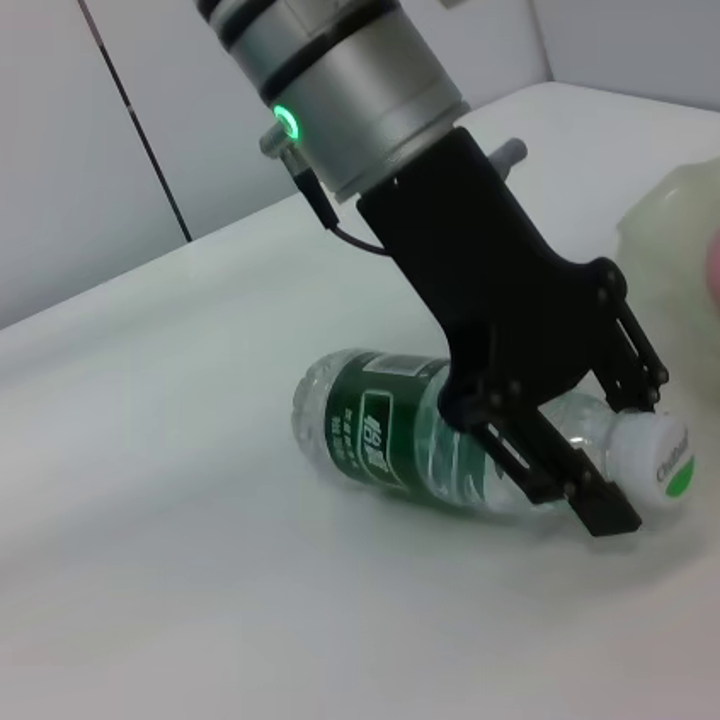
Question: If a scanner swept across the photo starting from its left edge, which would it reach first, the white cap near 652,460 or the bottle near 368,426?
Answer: the bottle

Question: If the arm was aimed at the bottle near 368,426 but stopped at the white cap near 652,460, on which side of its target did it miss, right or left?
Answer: right

